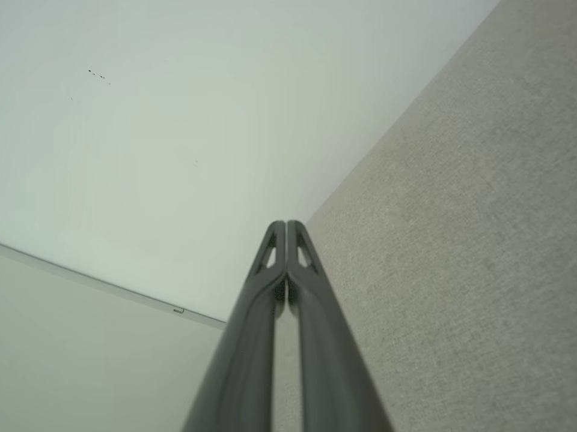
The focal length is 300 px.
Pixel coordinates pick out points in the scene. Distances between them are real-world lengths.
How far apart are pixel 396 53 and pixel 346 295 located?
0.45 metres

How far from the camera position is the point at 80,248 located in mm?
920

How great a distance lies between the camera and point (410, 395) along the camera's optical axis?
0.666ft

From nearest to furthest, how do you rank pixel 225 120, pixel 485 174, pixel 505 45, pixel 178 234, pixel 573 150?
pixel 573 150 < pixel 485 174 < pixel 505 45 < pixel 225 120 < pixel 178 234

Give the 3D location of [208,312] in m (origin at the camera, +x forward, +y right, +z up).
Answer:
(1.097, -0.303, -0.366)

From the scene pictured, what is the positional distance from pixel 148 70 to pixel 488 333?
0.68m

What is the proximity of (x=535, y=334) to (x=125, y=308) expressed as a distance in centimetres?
118.6

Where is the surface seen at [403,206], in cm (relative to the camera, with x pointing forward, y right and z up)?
(29.4, 11.5, 1.0)

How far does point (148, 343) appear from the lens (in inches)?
39.60

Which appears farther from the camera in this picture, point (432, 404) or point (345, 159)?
point (345, 159)

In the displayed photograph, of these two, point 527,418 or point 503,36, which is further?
point 503,36

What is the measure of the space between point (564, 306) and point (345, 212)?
10.91 inches

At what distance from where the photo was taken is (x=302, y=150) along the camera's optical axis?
65.2cm

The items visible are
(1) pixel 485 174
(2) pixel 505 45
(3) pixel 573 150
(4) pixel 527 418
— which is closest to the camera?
(4) pixel 527 418

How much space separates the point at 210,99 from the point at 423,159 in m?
0.47

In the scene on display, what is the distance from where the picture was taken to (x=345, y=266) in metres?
0.34

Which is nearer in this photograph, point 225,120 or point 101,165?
point 225,120

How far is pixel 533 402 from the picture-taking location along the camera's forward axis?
144mm

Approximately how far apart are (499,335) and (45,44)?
2.589ft

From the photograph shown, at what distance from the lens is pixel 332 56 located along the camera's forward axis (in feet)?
1.75

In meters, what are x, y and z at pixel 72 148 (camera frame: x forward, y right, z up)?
(0.695, -0.533, 0.167)

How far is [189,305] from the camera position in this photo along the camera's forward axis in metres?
1.07

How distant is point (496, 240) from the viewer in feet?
0.63
